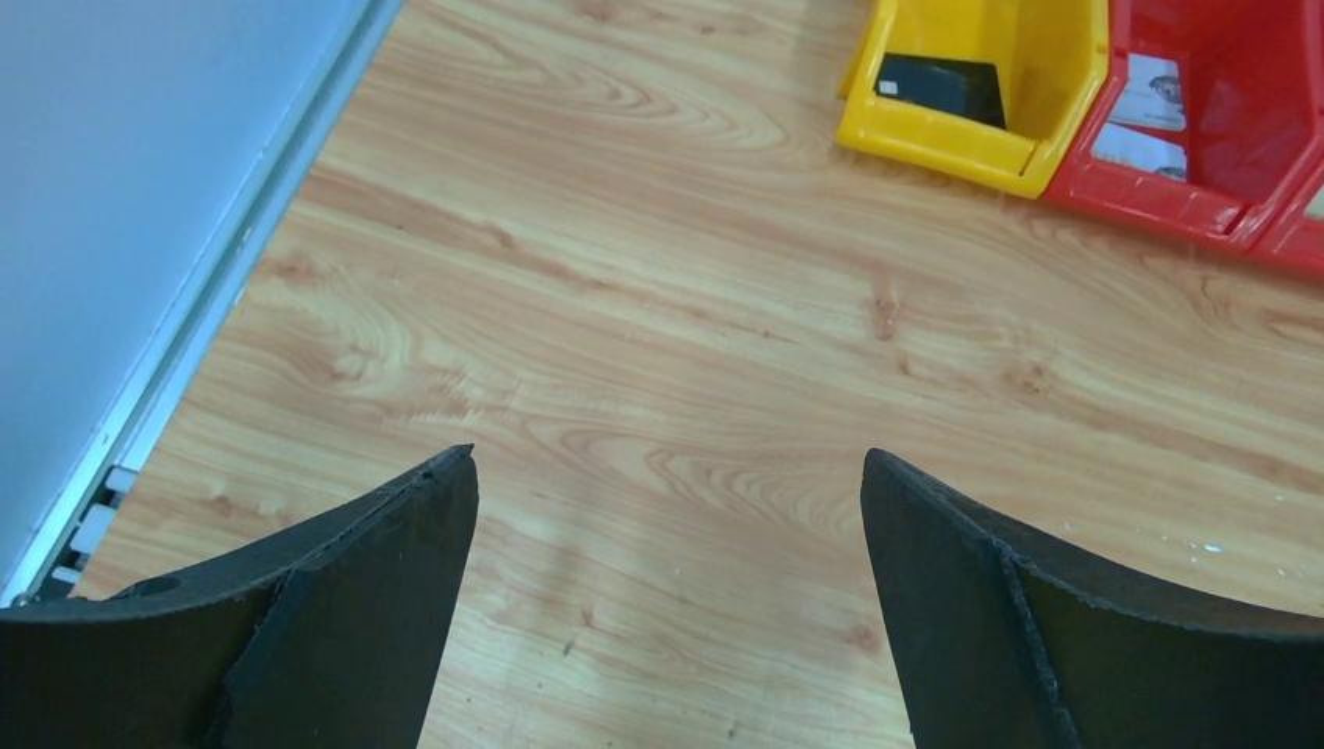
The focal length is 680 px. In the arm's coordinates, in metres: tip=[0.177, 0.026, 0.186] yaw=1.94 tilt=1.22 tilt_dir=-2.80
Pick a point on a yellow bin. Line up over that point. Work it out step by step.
Yellow bin: pixel (1040, 38)
Spot straight below the gripper: (632, 541)
Error right in the picture ≈ 0.231 m
Error up in the picture ≈ 0.293 m
Picture right, in the arm's axes = (cos(yaw), sin(yaw)) = (cos(1.94), sin(1.94)) = (-0.361, 0.933)
Picture up, in the arm's axes = (-sin(yaw), cos(yaw)) = (-0.933, -0.361)
Move = error right * picture right + error up * picture up = 0.231 * (-0.361, 0.933) + 0.293 * (-0.933, -0.361) = (-0.357, 0.110) m
Target = tip + move = (0.177, 0.026) + (-0.357, 0.110) = (-0.180, 0.136) m
Distance to move = sqrt((-0.357)^2 + 0.110^2) = 0.374 m
Lined up before the move (within 0.02 m)? 0.374 >= 0.02, so no
